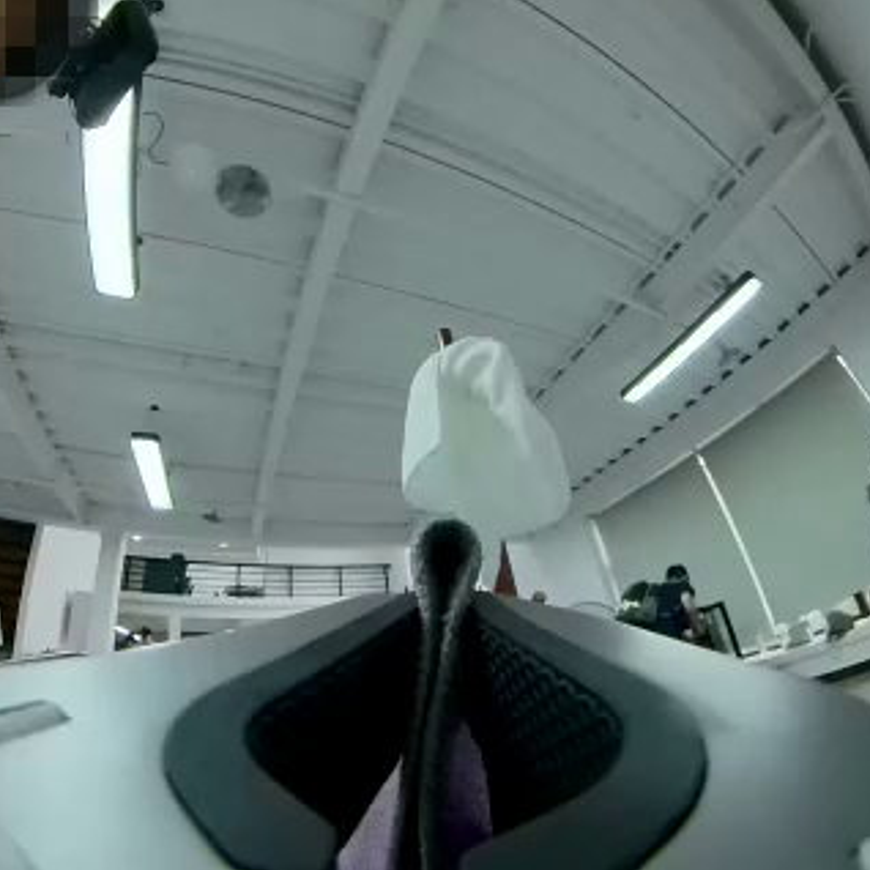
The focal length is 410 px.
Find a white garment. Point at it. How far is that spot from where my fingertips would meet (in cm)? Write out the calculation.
Where the fingertips would meet: at (425, 591), depth: about 10.7 cm
White garment: at (482, 439), depth: about 55.4 cm
Ahead = object depth - fingertip depth = 55.4 - 10.7 = 44.7 cm
Right of the fingertips: about 5.0 cm
Down from the fingertips: about 0.4 cm
Straight-line distance = sqrt(ahead^2 + right^2 + down^2) = sqrt(44.7^2 + 5.0^2 + 0.4^2) = 45.0 cm
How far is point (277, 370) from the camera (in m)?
2.487
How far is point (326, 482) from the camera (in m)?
3.795
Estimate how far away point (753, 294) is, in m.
2.095
